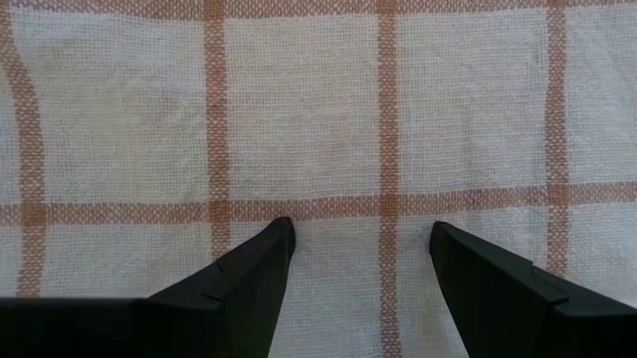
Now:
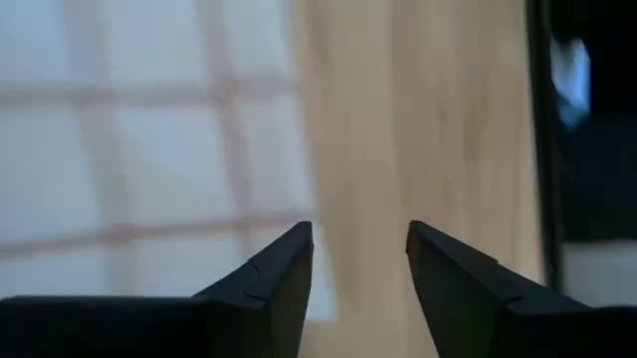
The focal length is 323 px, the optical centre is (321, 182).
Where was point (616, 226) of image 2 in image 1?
out of view
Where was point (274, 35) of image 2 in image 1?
out of view
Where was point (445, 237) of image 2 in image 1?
on the gripper
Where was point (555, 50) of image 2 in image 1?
out of view
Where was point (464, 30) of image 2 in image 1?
out of view
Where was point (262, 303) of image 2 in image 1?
on the gripper
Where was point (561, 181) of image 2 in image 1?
out of view
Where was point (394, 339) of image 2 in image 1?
out of view
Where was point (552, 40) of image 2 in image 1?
out of view
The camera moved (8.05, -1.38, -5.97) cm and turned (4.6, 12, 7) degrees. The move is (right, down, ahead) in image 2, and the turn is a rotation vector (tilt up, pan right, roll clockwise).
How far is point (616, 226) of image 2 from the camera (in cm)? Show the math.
Match in image 1: out of view, so can't triangulate
Estimated depth ≈ 22.7 cm
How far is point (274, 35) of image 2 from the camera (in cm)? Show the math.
Match in image 1: out of view, so can't triangulate
Estimated depth ≈ 16.9 cm
